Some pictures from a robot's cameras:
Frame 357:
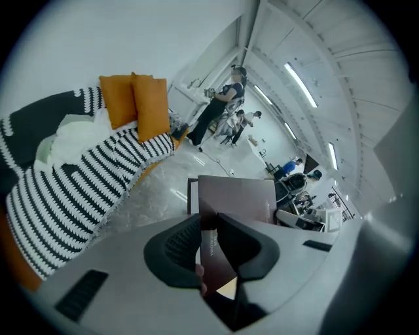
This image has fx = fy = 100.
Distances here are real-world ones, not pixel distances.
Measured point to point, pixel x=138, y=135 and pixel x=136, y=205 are 0.633m apart.
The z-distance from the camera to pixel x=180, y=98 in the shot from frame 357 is 1.316m.
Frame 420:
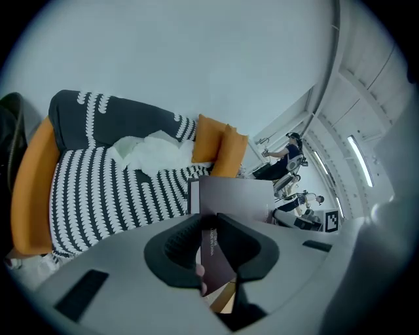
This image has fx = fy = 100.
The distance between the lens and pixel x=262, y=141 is 1.935m.
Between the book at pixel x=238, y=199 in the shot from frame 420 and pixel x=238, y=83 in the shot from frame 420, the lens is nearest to the book at pixel x=238, y=199 in the shot from frame 420.
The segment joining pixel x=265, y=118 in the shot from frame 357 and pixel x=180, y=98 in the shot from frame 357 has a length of 5.648m.
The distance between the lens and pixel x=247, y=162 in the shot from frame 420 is 1.610m.
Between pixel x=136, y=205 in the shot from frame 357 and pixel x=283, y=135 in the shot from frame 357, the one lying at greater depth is pixel x=283, y=135 in the shot from frame 357.
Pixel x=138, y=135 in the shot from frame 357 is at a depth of 0.694m.
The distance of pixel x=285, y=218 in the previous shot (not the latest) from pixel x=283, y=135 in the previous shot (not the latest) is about 7.145m.
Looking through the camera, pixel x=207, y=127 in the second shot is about 0.772m away.
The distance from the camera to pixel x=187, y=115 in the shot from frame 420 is 0.739m.
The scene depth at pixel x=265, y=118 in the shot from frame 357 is 5.093m.
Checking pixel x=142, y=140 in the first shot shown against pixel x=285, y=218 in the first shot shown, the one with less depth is pixel x=285, y=218 in the first shot shown.
